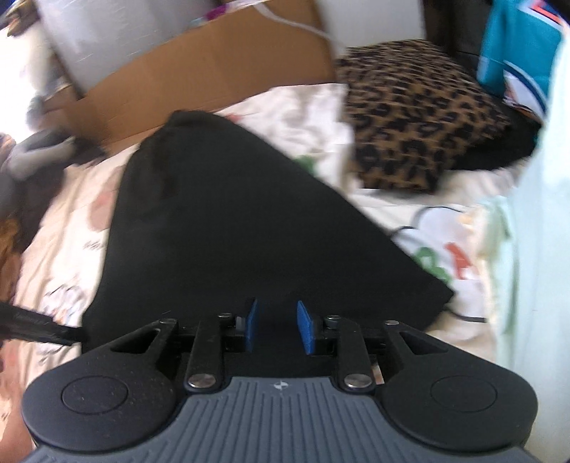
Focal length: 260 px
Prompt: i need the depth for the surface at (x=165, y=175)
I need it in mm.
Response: 367

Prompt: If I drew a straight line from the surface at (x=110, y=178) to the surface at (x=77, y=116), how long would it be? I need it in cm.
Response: 45.7

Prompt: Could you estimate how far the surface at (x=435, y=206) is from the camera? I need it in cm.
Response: 22.9

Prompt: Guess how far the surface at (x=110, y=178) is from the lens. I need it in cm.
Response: 49.6

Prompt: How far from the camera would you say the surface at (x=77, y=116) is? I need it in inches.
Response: 25.0

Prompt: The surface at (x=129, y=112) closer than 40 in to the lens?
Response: Yes.

